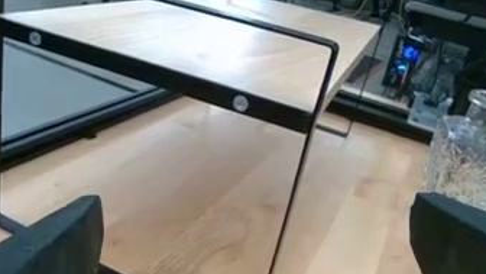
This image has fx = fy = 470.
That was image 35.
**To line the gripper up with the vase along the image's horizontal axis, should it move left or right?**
right

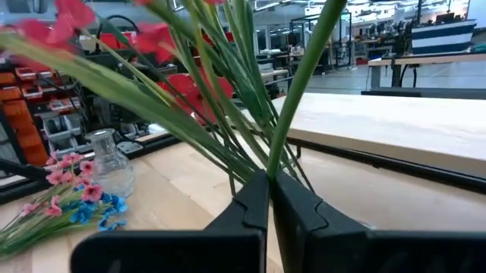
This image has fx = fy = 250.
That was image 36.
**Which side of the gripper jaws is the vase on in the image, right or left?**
left

